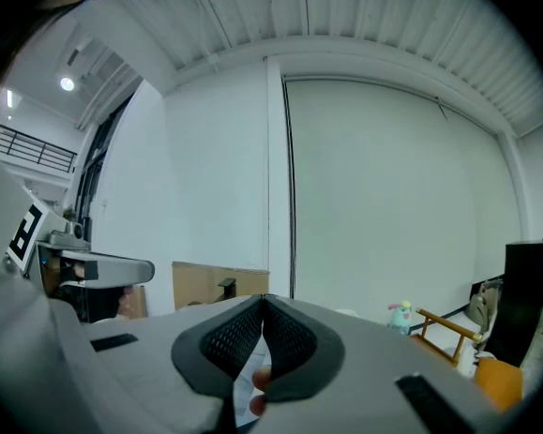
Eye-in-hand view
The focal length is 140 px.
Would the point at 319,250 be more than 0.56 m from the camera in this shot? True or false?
True
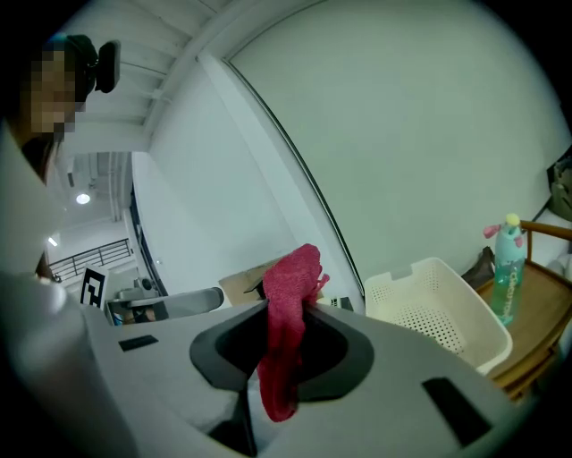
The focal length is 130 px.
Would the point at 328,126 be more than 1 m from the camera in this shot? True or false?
False
